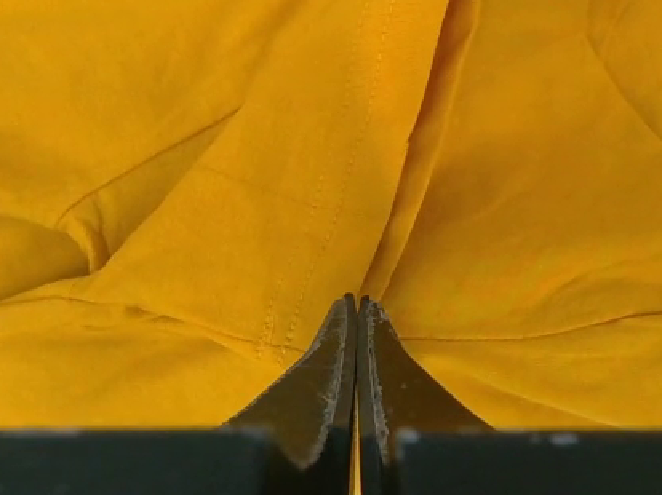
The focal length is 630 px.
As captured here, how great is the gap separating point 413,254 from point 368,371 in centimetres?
8.9

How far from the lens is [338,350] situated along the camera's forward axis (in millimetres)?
112

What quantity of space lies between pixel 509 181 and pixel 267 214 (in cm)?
7.4

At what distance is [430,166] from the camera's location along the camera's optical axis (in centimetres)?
18.0

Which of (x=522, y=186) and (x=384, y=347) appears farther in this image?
(x=522, y=186)

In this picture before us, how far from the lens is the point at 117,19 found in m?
0.195

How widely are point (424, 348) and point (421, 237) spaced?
3.3cm

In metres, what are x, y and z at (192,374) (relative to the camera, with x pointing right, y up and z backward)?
(-0.041, -0.038, -0.192)

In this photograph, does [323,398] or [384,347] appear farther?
[384,347]

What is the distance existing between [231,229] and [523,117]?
0.094m

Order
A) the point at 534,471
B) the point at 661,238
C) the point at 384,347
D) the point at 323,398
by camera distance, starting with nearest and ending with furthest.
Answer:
1. the point at 534,471
2. the point at 323,398
3. the point at 384,347
4. the point at 661,238

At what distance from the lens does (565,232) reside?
0.183m

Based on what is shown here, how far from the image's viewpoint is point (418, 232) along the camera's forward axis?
187 mm

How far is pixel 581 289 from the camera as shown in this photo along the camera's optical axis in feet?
0.591

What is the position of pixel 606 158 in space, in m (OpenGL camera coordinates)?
(0.086, 0.027, -0.188)

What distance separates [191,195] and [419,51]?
7.8cm

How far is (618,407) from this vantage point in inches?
7.00

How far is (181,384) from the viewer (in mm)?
191

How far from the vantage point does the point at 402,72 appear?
0.172 metres

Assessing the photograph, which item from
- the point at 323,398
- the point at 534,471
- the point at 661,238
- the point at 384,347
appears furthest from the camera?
the point at 661,238

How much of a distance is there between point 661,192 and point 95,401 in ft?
0.598

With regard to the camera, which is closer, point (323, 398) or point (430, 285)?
point (323, 398)

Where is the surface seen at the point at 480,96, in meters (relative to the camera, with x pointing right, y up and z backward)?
(0.045, 0.045, -0.184)
